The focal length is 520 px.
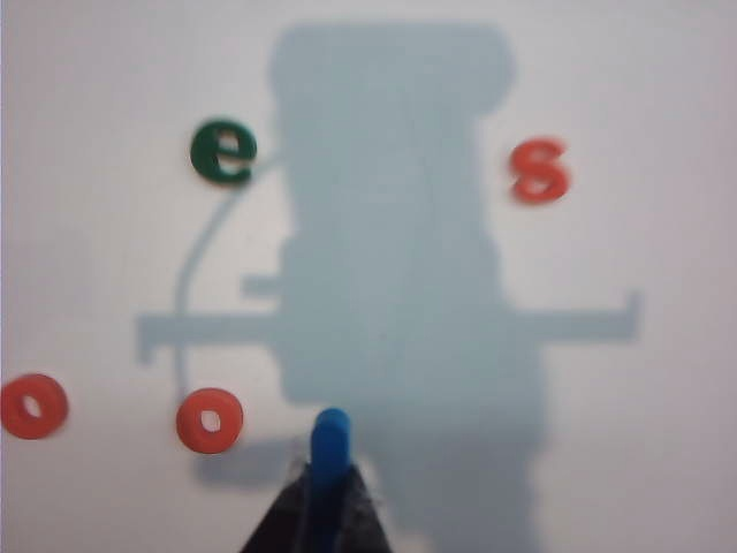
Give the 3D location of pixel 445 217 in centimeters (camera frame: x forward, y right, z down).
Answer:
(19.7, 2.6, -2.2)

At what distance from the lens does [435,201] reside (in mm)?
196

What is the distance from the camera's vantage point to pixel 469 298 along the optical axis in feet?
0.660

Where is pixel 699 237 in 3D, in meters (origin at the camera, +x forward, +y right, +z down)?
(0.201, 0.124, -0.014)

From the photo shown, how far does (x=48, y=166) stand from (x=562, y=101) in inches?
7.39

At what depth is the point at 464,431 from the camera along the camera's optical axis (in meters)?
0.208

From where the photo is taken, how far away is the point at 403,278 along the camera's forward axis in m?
0.199

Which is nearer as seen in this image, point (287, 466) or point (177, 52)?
point (177, 52)

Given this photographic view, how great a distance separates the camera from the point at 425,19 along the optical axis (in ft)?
0.615

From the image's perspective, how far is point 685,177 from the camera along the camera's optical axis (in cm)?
19.8

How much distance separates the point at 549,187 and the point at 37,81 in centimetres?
18.8

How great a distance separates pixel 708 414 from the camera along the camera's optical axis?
0.210m

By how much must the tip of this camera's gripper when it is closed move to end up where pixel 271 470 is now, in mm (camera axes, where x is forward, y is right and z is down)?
(112, -32, 40)

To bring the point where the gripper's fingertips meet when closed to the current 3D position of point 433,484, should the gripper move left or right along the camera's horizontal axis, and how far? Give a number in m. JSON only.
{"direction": "right", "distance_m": 0.032}

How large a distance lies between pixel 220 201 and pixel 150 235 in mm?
29

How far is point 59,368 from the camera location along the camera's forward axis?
0.199 meters

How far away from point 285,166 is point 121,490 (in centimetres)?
14.2

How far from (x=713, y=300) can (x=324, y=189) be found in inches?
6.14

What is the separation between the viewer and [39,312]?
0.644ft

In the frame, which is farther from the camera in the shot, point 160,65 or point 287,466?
point 287,466

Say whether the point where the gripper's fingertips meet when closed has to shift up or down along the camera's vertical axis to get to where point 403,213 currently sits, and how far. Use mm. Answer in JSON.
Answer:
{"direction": "up", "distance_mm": 60}

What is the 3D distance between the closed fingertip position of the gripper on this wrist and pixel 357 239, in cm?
11.3

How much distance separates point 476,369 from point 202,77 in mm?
148

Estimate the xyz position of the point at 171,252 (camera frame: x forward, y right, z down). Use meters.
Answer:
(0.195, -0.076, -0.008)
